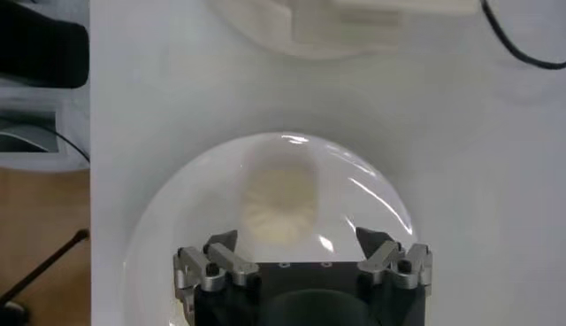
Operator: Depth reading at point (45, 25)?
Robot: 27 inches.
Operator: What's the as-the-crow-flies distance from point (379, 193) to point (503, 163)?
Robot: 7 inches.
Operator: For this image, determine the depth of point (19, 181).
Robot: 37 inches.
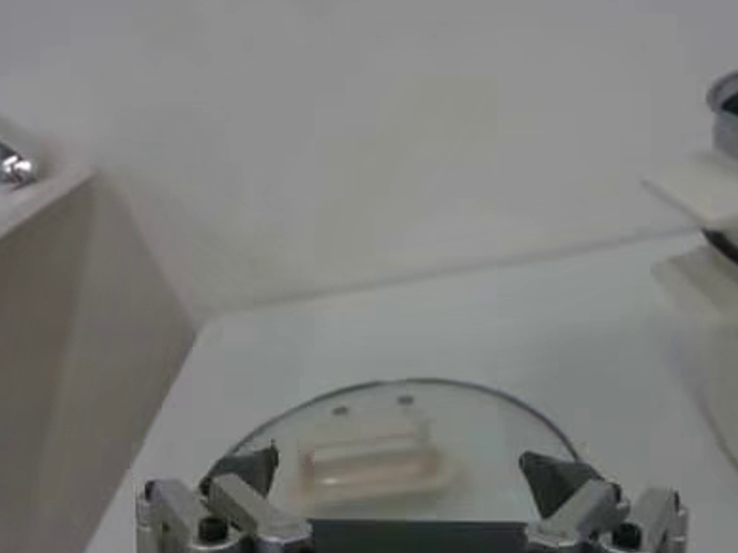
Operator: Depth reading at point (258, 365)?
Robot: 25 inches.
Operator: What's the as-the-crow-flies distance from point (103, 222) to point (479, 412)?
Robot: 19 inches.
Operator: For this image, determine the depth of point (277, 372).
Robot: 24 inches.
